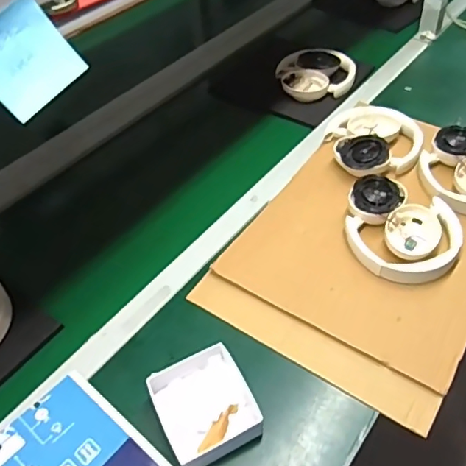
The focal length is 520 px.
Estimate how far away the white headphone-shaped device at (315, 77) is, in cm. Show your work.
Opposite edges: (275, 76), (356, 64)
Actual span ~ 16.9 cm
Apparent span = sqrt((356 - 275)**2 + (76 - 64)**2) = 82 px
Depth = focal length * actual span / apparent span = 520 * 16.9 / 82 = 107.2 cm
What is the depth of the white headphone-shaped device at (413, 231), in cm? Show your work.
Opposite edges: (344, 235), (463, 235)
Actual span ~ 17.0 cm
Apparent span = 463 - 344 = 119 px
Depth = focal length * actual span / apparent span = 520 * 17.0 / 119 = 74.3 cm
